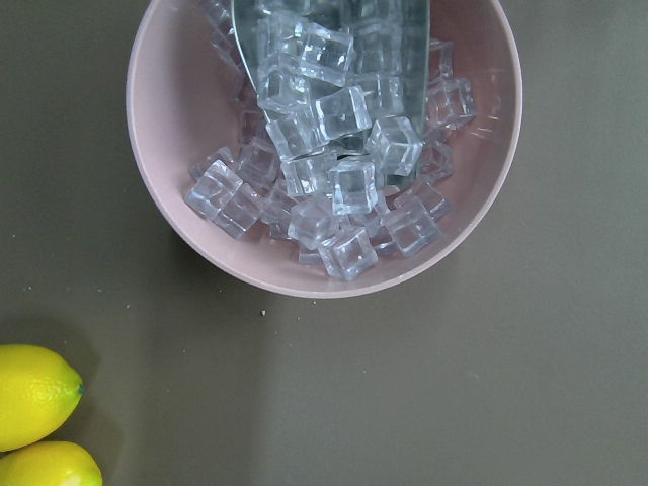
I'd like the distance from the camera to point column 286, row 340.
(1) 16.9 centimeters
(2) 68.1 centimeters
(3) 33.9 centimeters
(3)

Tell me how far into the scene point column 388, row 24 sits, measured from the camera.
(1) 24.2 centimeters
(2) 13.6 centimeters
(1)

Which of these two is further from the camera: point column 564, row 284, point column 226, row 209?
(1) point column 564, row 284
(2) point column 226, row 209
(1)

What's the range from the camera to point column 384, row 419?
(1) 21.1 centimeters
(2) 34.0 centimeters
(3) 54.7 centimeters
(2)

